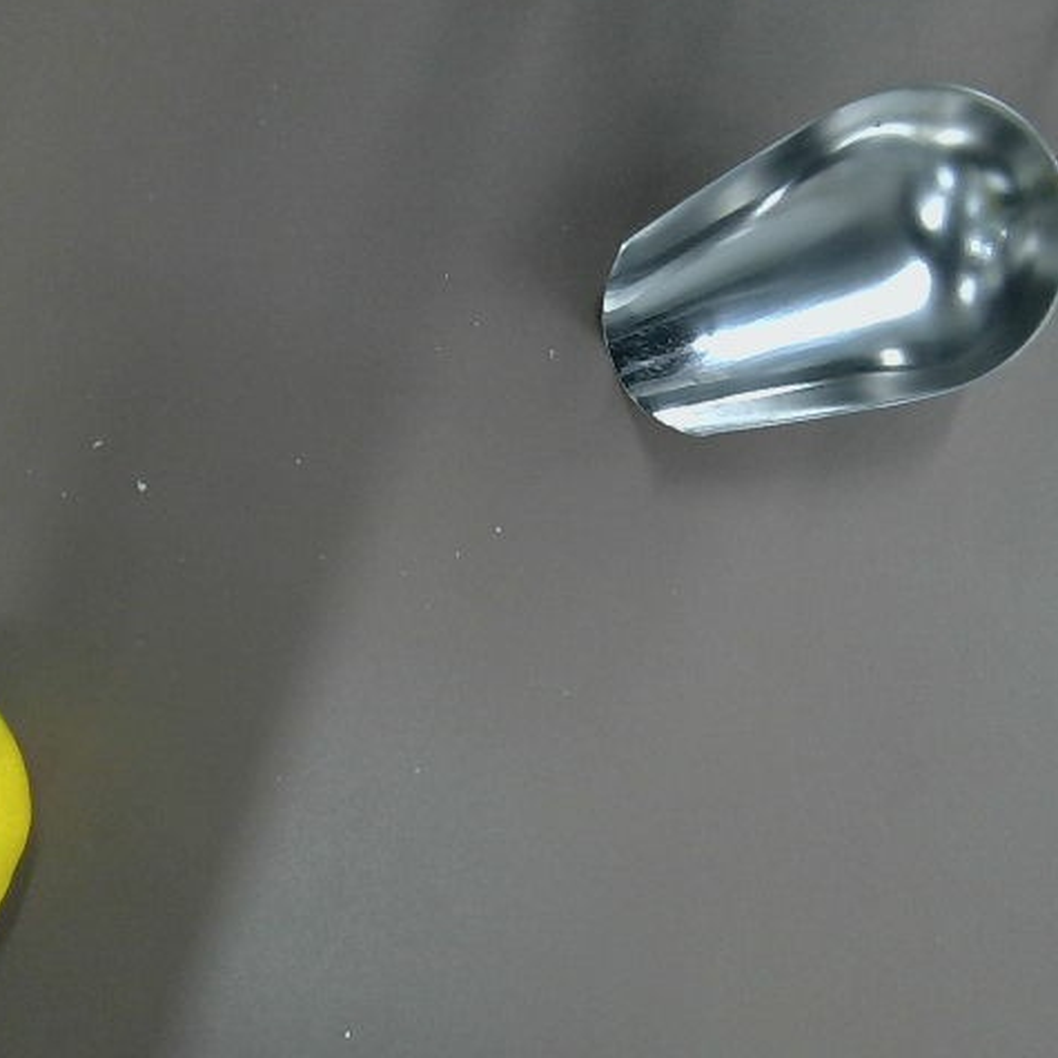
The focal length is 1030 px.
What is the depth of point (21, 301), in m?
0.331
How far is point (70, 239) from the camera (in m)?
0.331
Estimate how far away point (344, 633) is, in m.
0.344
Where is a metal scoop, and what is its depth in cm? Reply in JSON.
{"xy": [847, 257], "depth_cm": 33.2}
